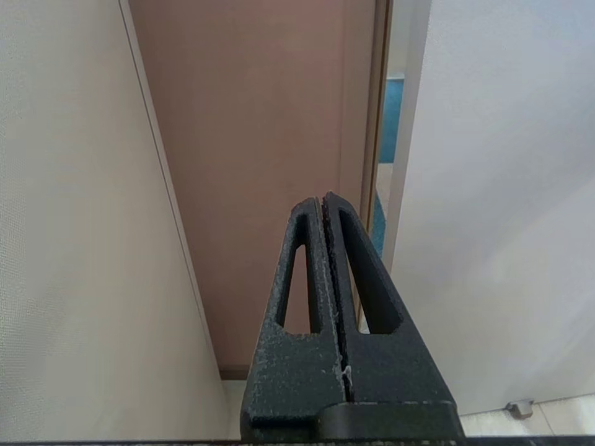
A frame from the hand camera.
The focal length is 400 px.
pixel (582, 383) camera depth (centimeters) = 81.1
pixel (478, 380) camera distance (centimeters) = 76.9
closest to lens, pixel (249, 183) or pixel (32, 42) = pixel (32, 42)
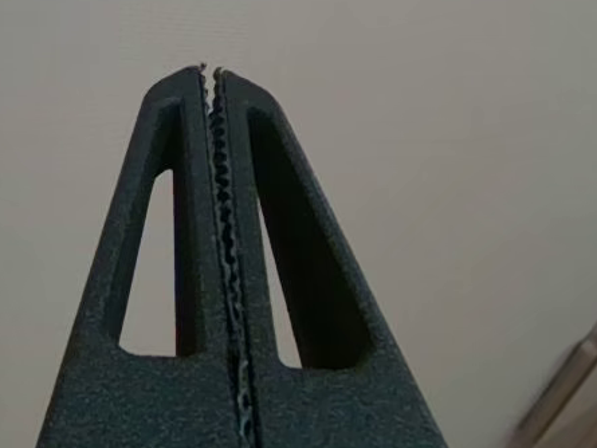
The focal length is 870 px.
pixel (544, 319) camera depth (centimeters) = 71.2
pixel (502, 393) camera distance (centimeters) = 77.2
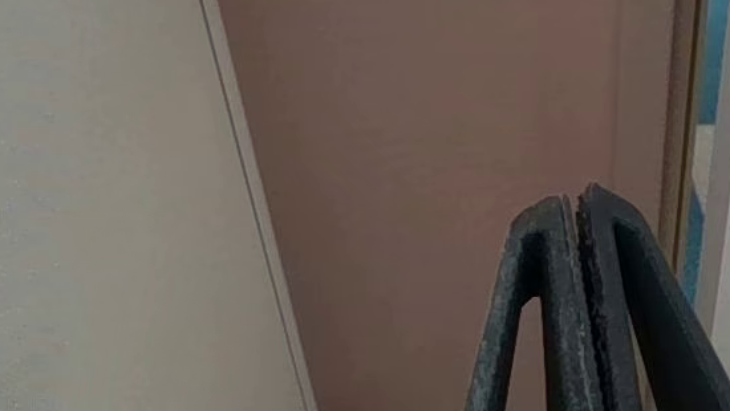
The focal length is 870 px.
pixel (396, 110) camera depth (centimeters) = 63.7
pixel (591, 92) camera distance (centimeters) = 61.6
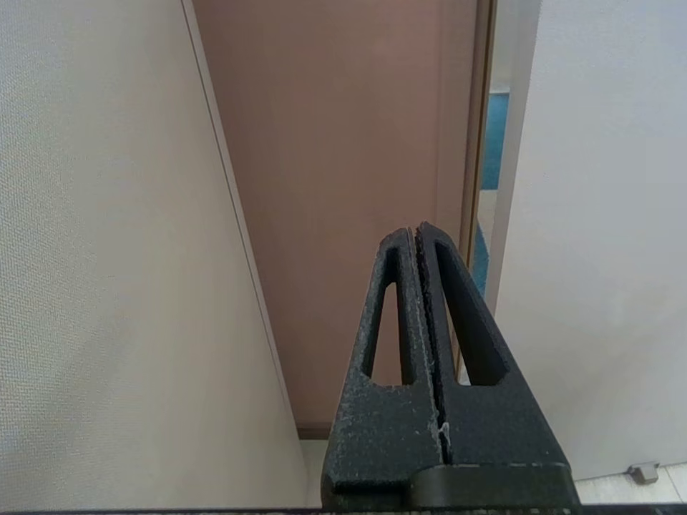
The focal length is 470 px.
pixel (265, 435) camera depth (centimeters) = 60.4
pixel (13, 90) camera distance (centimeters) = 21.7
